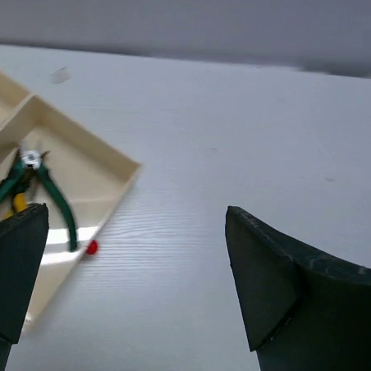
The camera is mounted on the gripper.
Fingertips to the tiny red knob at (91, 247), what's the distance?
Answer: Roughly 10.0 inches.
